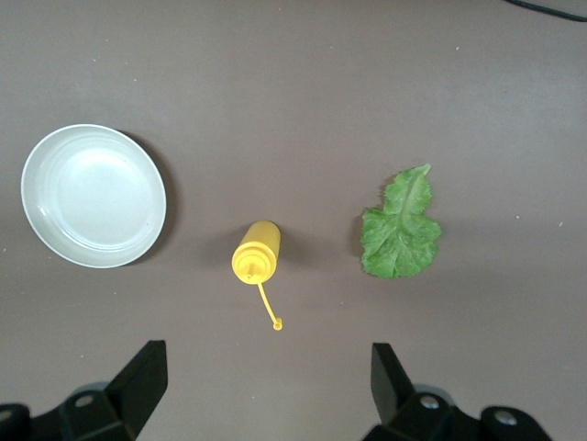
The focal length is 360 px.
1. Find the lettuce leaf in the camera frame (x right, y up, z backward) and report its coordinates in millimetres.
(146, -23, -505)
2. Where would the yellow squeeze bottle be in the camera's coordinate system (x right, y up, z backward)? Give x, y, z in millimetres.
(-42, -36, -368)
